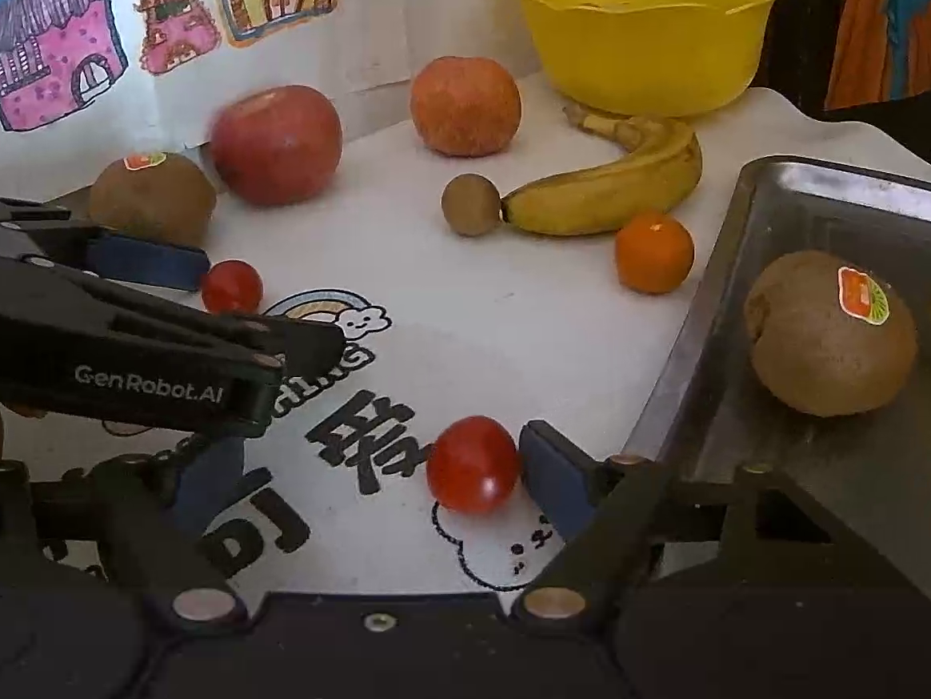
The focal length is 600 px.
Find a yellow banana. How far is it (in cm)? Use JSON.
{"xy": [660, 167], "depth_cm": 25.1}
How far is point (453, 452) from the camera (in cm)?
14.8
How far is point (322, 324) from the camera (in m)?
0.191
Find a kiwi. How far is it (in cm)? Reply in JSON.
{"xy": [824, 355], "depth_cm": 13.7}
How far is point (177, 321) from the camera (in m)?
0.140
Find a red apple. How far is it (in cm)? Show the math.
Pixel: (277, 142)
Edge pixels: (214, 163), (341, 131)
Apparent size = sqrt((341 - 214)**2 + (163 - 131)**2) = 131 px
Real size ~ 6.9 cm
Depth = focal length * real size / apparent size = 600 * 6.9 / 131 = 31.6 cm
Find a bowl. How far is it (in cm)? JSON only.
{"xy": [642, 26], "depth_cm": 29.8}
